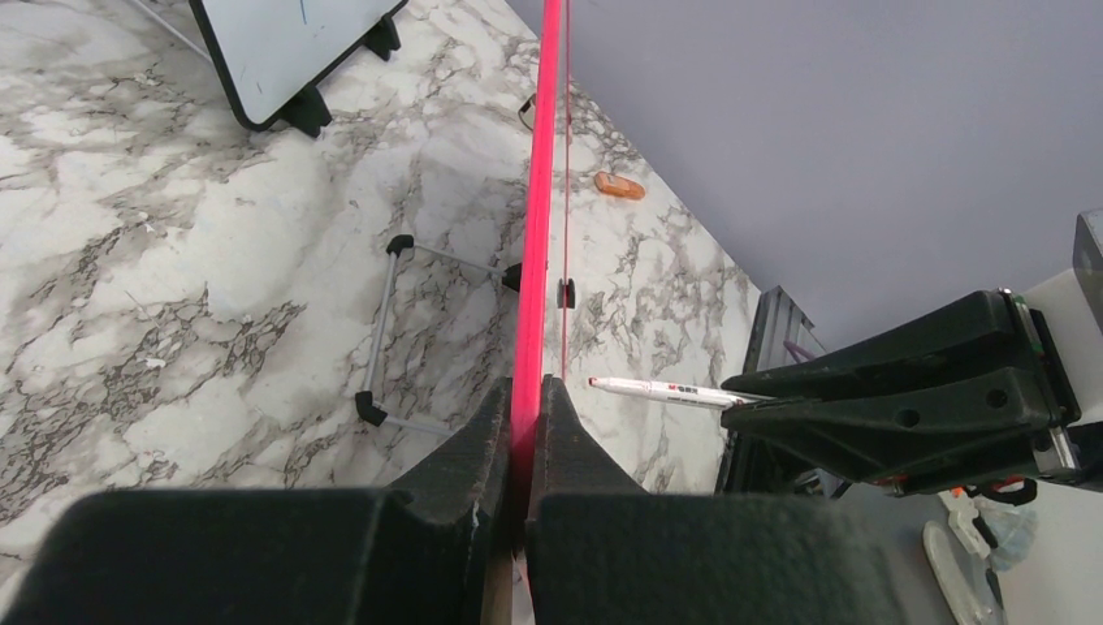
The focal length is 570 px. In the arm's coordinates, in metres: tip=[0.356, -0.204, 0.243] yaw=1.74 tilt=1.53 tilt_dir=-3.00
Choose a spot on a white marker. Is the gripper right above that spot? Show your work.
White marker: pixel (660, 391)
Going straight down, the gripper lands at: (287, 565)
Error right in the picture ~ 0.115 m
Error up in the picture ~ 0.065 m
Picture right, in the arm's axes = (cos(yaw), sin(yaw)) = (cos(1.74), sin(1.74)) = (-0.168, 0.986)
Picture up, in the arm's axes = (-sin(yaw), cos(yaw)) = (-0.986, -0.168)
Move = error right * picture right + error up * picture up = 0.115 * (-0.168, 0.986) + 0.065 * (-0.986, -0.168) = (-0.083, 0.102) m
Goal = tip + move = (0.356, -0.204) + (-0.083, 0.102) = (0.273, -0.102) m
Distance to move = sqrt((-0.083)**2 + 0.102**2) = 0.132 m
Lined up (within 0.02 m)? 0.132 >= 0.02, so no
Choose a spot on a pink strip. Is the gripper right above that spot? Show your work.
Pink strip: pixel (533, 263)
Going straight down, the gripper lands at: (287, 565)
Error right in the picture ~ -0.018 m, ignoring height (the point only appears right of the landing spot because of the viewpoint)
Error up in the picture ~ 0.015 m
Picture right, in the arm's axes = (cos(yaw), sin(yaw)) = (cos(1.74), sin(1.74)) = (-0.168, 0.986)
Picture up, in the arm's axes = (-sin(yaw), cos(yaw)) = (-0.986, -0.168)
Move = error right * picture right + error up * picture up = -0.018 * (-0.168, 0.986) + 0.015 * (-0.986, -0.168) = (-0.012, -0.020) m
Goal = tip + move = (0.356, -0.204) + (-0.012, -0.020) = (0.344, -0.224) m
Distance to move = sqrt((-0.012)**2 + (-0.020)**2) = 0.023 m
Lined up (within 0.02 m)? 0.023 >= 0.02, so no
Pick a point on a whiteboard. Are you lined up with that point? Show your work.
Whiteboard: pixel (277, 39)
Going straight down, the gripper lands at: (287, 565)
Error right in the picture ~ -0.113 m
Error up in the picture ~ 0.312 m
Picture right, in the arm's axes = (cos(yaw), sin(yaw)) = (cos(1.74), sin(1.74)) = (-0.168, 0.986)
Picture up, in the arm's axes = (-sin(yaw), cos(yaw)) = (-0.986, -0.168)
Move = error right * picture right + error up * picture up = -0.113 * (-0.168, 0.986) + 0.312 * (-0.986, -0.168) = (-0.289, -0.164) m
Goal = tip + move = (0.356, -0.204) + (-0.289, -0.164) = (0.067, -0.368) m
Distance to move = sqrt((-0.289)**2 + (-0.164)**2) = 0.332 m
Lined up (within 0.02 m)? 0.332 >= 0.02, so no
